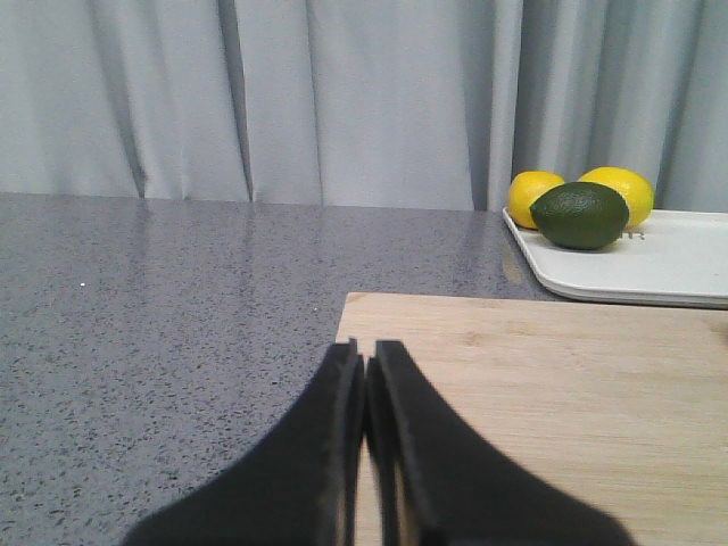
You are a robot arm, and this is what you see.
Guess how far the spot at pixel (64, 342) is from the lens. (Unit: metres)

0.347 metres

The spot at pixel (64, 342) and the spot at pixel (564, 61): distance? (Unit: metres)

0.586 metres

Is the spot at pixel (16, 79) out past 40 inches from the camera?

no

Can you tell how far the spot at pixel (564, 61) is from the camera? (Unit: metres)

0.653 metres

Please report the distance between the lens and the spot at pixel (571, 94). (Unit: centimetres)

67.0 centimetres

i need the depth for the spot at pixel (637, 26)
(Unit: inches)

25.5 inches

